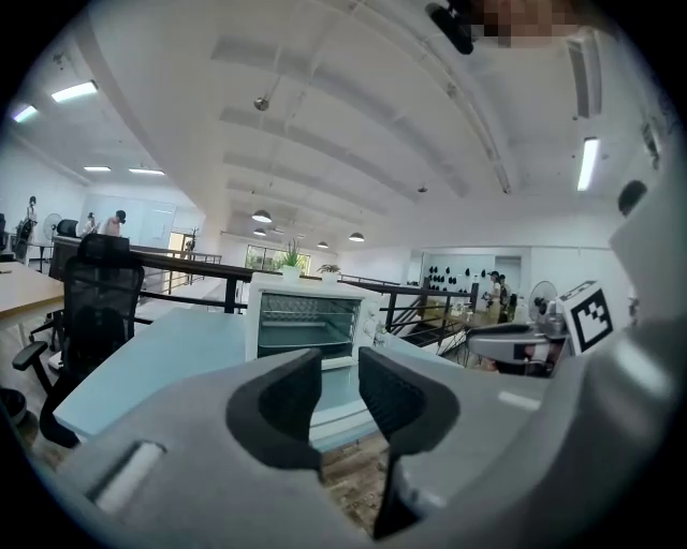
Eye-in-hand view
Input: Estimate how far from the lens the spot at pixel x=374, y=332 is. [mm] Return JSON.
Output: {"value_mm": 560}
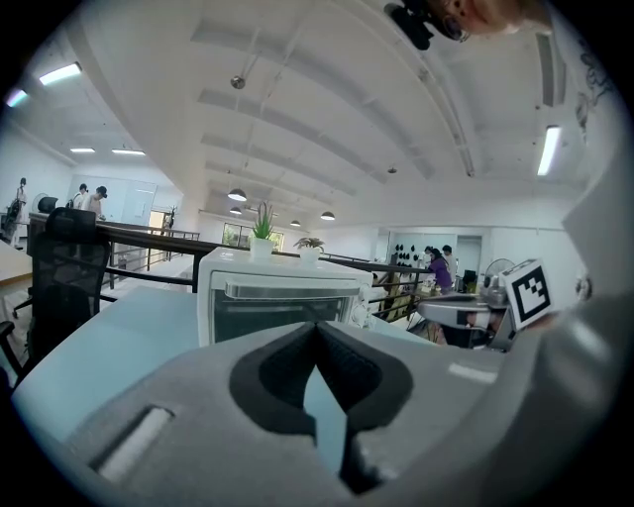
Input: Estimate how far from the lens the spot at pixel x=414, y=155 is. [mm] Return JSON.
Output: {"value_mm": 2814}
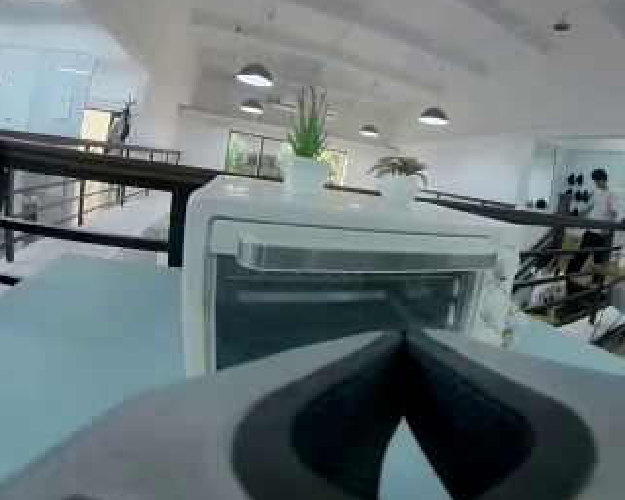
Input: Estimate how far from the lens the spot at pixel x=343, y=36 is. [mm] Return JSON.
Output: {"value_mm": 4084}
